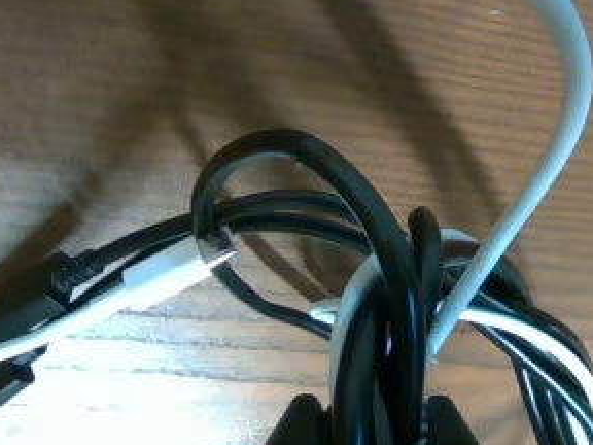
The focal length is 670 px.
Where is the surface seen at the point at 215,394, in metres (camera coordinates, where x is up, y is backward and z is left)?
(-0.050, -0.203, 0.023)

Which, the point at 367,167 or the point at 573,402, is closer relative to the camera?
the point at 573,402

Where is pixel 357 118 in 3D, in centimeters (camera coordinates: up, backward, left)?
(3.1, -20.0, -1.9)

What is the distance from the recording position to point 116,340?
0.191m

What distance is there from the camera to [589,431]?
145 millimetres

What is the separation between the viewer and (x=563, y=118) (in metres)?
0.218

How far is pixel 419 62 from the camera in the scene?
203mm

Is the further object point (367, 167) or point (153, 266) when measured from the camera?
point (367, 167)

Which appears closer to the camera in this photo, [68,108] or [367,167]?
[68,108]

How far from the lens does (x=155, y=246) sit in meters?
0.181

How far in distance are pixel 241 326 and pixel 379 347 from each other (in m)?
0.118

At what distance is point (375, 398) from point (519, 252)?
0.161 metres

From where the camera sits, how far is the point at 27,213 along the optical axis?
0.583 ft

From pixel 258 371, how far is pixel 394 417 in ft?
0.415

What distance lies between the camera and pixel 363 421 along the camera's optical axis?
3.20 inches

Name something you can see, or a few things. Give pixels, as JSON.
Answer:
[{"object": "white cable", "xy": [559, 13]}, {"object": "black cable", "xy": [314, 153]}]

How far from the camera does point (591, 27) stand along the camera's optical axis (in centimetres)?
22.2

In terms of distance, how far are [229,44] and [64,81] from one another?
1.70 inches
